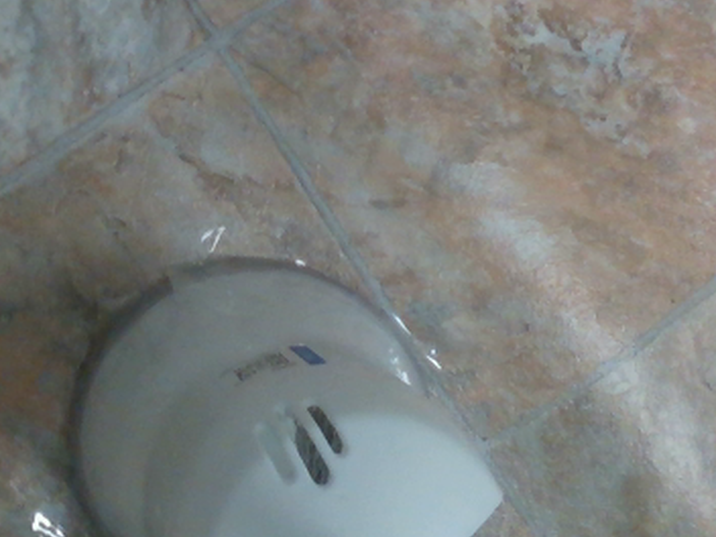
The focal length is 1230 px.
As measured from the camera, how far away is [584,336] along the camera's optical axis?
52.6 cm

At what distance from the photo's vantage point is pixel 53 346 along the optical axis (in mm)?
464

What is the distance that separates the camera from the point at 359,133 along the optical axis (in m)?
0.488

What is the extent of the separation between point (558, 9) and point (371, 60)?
0.081m

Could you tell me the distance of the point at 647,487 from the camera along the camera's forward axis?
0.542m

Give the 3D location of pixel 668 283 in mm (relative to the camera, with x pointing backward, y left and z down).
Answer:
(-534, -129, 6)

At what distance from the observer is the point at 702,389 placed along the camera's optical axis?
1.784 feet

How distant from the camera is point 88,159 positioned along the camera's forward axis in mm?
459

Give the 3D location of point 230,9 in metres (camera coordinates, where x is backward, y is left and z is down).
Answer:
(-0.467, 0.048, -0.099)

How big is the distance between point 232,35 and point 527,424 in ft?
0.662

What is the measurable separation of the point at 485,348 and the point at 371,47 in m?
0.132

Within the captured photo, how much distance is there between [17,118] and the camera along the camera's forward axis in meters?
0.450

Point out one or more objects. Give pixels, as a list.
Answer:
- holder (267, 472)

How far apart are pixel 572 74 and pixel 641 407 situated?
0.472 ft

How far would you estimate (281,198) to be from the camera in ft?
1.582
